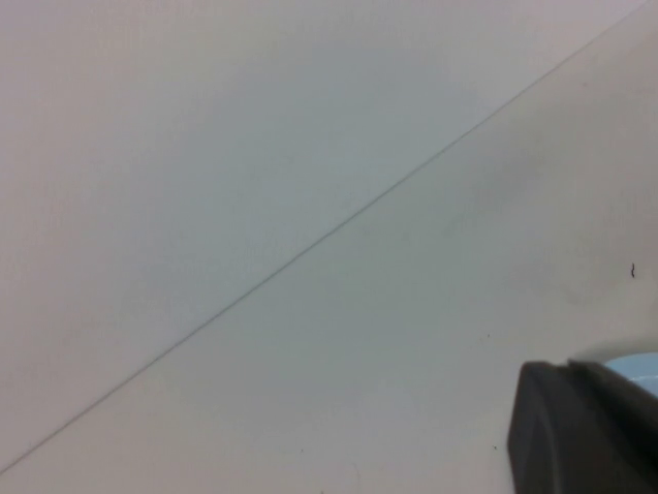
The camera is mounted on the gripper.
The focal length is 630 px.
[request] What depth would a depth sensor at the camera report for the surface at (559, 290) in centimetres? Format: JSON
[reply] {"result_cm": 53}
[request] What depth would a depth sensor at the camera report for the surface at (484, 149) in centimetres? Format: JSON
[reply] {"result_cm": 63}
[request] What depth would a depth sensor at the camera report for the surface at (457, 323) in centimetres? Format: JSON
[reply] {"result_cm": 53}
